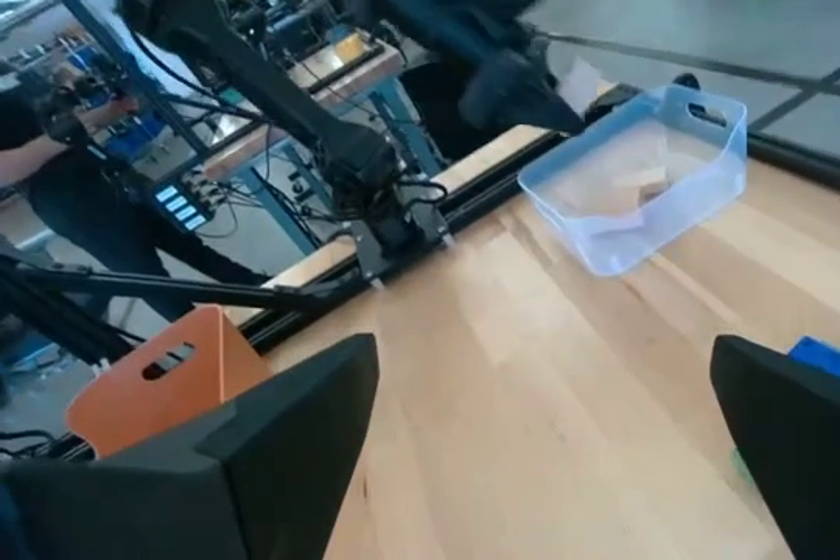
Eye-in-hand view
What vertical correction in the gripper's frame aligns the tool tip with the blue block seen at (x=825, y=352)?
100 mm down

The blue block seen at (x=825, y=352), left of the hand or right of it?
right

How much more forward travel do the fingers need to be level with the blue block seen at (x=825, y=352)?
roughly 182 mm

